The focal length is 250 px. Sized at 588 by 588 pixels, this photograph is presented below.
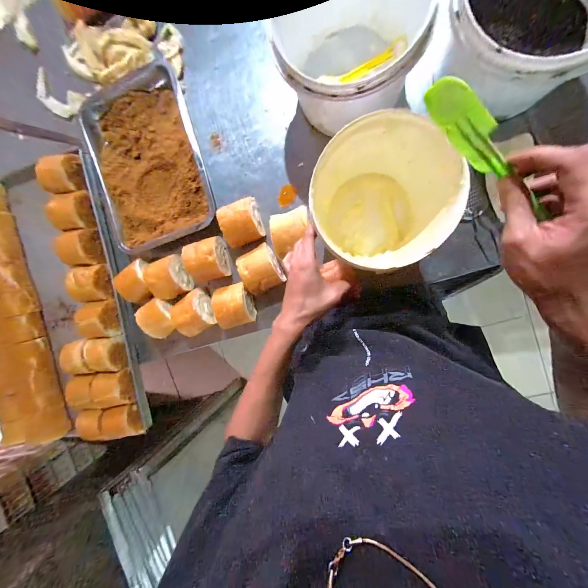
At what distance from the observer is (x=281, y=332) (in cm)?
36.1

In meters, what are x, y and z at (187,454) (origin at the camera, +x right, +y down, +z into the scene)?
(-0.447, 0.677, 1.073)

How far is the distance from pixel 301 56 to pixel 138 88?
359 mm

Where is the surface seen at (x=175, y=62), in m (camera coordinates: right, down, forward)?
(-0.253, -0.495, 0.545)

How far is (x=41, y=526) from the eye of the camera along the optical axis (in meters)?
1.127

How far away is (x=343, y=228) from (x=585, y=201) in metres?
0.353

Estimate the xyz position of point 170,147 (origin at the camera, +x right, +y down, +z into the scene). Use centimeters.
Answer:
(-26.0, -30.9, 53.8)

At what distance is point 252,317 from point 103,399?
0.432 metres

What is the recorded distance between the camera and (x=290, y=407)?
1.124ft

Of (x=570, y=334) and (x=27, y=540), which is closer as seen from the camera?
(x=570, y=334)

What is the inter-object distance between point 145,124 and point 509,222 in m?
0.697

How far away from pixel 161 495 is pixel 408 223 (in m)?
1.269

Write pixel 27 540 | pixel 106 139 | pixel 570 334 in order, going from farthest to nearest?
1. pixel 27 540
2. pixel 106 139
3. pixel 570 334

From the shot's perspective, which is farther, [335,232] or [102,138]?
[102,138]

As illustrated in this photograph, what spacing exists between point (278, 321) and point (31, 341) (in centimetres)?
76.3

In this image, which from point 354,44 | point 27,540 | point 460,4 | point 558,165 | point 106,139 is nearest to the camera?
point 558,165

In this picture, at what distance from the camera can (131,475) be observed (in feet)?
3.102

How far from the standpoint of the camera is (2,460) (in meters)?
1.270

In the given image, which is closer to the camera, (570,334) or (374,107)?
(570,334)

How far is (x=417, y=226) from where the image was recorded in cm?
47.1

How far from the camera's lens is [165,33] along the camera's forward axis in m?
0.545

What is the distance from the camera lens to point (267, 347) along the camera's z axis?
37.1 cm

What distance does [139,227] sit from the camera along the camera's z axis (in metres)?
0.587
